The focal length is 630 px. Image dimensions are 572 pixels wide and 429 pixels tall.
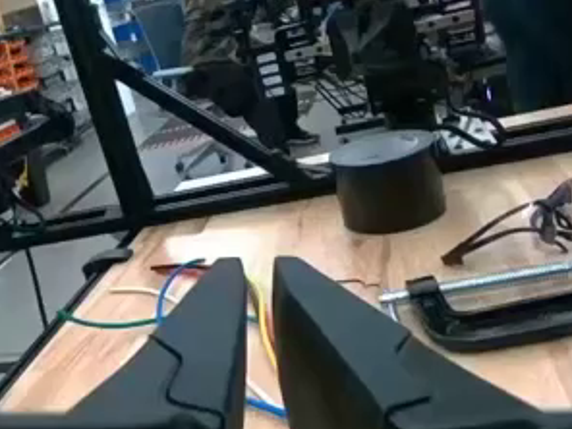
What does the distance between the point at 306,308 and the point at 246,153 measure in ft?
2.278

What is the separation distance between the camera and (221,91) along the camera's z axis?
8.712 feet

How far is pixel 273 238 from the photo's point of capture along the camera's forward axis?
683 mm

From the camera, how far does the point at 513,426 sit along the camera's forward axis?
44 millimetres

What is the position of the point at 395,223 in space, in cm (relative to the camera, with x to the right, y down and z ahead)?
(10.2, 0.7, 62.6)

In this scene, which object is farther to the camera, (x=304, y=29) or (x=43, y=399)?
(x=304, y=29)

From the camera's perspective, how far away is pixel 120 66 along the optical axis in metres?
0.750

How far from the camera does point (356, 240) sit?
24.83 inches

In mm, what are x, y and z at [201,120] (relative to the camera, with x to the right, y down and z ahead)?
(-106, -117, 765)

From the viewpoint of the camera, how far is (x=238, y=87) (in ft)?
8.561

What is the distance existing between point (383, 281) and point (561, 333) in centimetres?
15.3

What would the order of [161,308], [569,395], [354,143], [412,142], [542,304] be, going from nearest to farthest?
[569,395]
[542,304]
[161,308]
[412,142]
[354,143]

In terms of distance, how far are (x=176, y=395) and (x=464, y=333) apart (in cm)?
39.5

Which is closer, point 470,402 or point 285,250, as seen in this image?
point 470,402

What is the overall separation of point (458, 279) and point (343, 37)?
0.235 metres

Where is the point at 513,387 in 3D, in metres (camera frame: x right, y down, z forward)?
(0.129, 0.099, 0.388)

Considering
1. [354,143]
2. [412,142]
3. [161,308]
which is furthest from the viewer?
[354,143]

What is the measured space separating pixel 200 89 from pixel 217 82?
96 millimetres

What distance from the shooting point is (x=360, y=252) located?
23.81 inches

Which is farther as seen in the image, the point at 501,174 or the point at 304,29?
the point at 501,174

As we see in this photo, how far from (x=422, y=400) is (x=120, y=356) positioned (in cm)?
48.6

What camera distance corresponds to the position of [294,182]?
779 mm

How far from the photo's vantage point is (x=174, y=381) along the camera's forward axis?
2.48 inches
